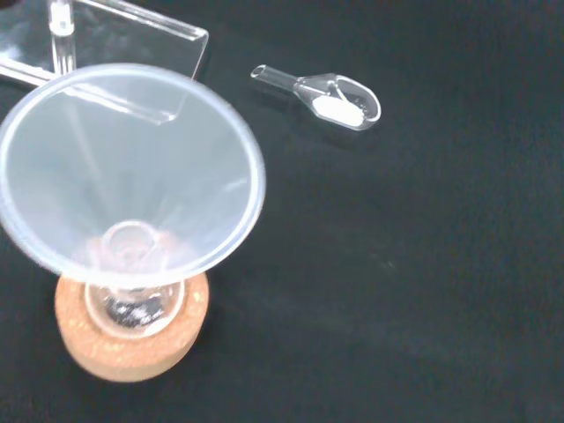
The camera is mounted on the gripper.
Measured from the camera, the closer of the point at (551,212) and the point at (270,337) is the point at (270,337).
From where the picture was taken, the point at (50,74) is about 38.5 cm away.
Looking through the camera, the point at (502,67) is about 52.4 cm away.
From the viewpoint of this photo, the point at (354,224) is 38.8 cm away.
